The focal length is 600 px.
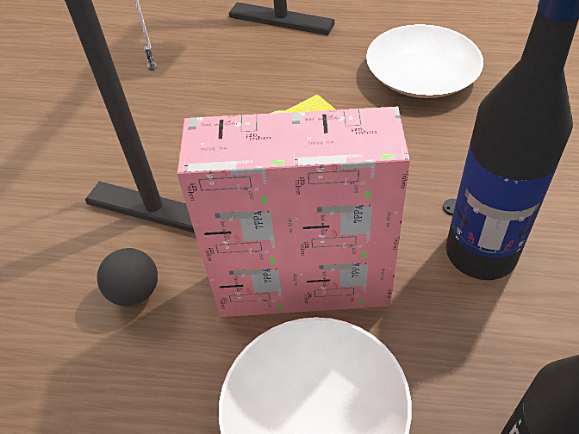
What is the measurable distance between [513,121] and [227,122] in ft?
0.72

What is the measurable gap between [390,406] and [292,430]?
87mm

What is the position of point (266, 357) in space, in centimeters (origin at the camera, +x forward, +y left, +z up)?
(53.2, 2.0, -12.5)

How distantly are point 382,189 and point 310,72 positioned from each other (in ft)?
1.38

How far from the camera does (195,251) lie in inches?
25.43

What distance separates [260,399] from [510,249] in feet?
0.89

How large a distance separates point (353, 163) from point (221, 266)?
164 mm

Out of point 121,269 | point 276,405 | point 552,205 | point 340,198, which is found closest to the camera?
point 340,198

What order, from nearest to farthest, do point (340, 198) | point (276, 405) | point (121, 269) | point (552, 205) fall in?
point (340, 198) → point (276, 405) → point (121, 269) → point (552, 205)

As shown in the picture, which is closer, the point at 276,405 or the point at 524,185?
the point at 524,185

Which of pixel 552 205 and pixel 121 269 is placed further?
pixel 552 205

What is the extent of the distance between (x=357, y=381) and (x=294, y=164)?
21.6 cm

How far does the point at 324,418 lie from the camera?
517mm

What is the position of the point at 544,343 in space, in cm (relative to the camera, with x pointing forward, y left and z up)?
(55.1, -24.1, -11.9)

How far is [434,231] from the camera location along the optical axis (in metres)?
0.64

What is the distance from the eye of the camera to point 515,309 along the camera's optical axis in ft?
1.89

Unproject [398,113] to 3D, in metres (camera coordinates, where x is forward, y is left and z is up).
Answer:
(0.460, -0.085, 0.081)

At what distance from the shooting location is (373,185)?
1.469ft

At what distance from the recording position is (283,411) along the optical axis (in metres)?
0.52

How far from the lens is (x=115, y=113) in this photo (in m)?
0.56

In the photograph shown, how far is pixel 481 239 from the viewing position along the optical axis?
1.820 feet

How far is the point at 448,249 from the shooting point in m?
0.62
